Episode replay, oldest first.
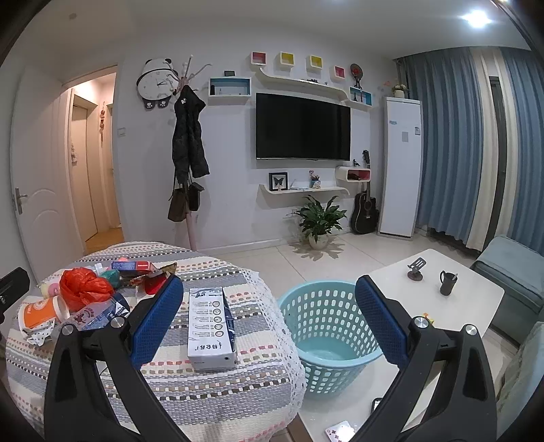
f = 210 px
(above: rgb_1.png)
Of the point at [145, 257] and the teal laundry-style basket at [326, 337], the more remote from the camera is the teal laundry-style basket at [326, 337].
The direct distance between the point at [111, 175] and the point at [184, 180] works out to two hundred forty-four centimetres.
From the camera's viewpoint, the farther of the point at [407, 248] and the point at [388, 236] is the point at [388, 236].
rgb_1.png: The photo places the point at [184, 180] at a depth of one hundred thirty-four centimetres.
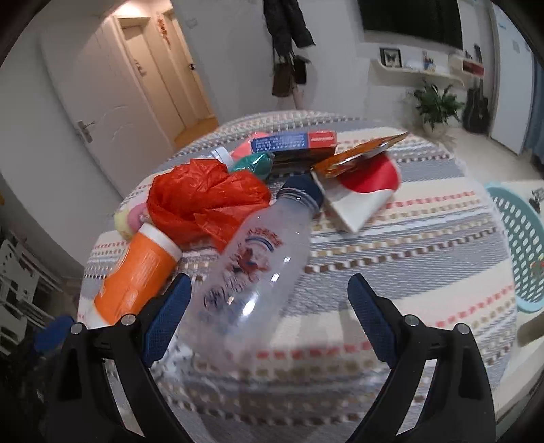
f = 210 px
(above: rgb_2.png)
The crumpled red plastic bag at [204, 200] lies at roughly sixteen centimetres from the camera.
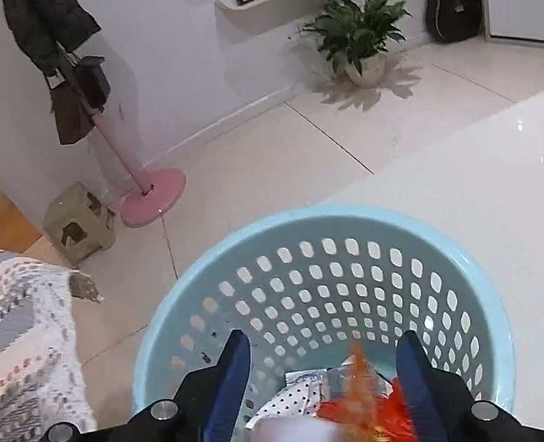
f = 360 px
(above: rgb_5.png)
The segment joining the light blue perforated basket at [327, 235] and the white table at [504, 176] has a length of forty-six centimetres.
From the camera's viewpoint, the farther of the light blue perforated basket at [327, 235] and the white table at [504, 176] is the white table.
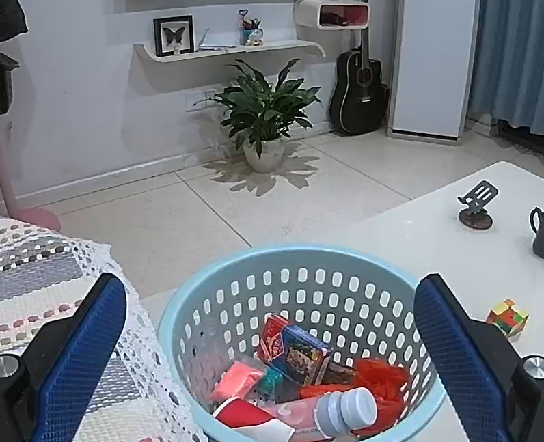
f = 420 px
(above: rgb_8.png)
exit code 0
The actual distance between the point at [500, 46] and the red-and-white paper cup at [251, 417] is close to two hundred sixty-eight centimetres.
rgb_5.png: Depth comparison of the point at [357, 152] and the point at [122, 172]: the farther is the point at [122, 172].
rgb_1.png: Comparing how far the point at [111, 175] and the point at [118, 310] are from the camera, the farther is the point at [111, 175].
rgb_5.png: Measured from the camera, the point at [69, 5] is ninety-six centimetres away.
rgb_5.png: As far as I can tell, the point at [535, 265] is forty-three centimetres from the camera.
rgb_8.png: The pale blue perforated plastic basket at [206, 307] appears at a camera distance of forty-four centimetres.
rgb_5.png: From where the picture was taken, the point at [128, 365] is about one hundred eleven centimetres away.
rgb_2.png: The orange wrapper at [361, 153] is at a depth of fifteen centimetres.
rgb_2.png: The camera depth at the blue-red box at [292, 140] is twenty centimetres.
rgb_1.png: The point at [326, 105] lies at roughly one hundred eighty-eight centimetres from the camera.
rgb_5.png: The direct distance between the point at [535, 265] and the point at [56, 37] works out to one hundred forty-five centimetres.
